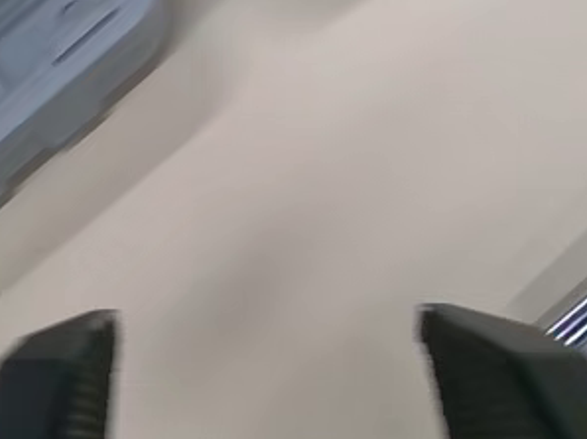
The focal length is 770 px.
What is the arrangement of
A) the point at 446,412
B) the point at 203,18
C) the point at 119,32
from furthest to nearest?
1. the point at 203,18
2. the point at 119,32
3. the point at 446,412

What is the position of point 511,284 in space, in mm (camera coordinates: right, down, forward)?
(41, 12, 152)

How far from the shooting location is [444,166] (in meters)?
0.159

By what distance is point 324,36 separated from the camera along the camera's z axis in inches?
6.52

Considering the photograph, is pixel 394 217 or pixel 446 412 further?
pixel 394 217

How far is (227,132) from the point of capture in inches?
6.35

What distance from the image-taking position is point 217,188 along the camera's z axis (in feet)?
0.520

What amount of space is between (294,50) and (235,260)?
0.046 meters

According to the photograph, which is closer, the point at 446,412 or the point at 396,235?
the point at 446,412

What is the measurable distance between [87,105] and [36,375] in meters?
0.088

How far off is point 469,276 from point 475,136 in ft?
0.092

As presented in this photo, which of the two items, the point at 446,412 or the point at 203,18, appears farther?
the point at 203,18

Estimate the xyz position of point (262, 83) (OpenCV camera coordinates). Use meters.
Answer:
(-0.007, -0.028, 0.164)

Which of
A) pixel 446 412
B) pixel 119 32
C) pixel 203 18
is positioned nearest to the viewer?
pixel 446 412

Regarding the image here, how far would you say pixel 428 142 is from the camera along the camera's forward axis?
16.0 cm

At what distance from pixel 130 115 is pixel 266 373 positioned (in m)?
0.061

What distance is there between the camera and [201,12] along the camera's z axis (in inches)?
6.61

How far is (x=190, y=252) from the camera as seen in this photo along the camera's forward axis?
0.509 ft

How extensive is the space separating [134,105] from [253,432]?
72 millimetres

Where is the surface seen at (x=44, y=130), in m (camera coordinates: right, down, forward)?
(-0.049, -0.018, 0.149)

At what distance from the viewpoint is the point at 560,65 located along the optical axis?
0.163 meters

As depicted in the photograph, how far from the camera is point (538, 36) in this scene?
0.539ft
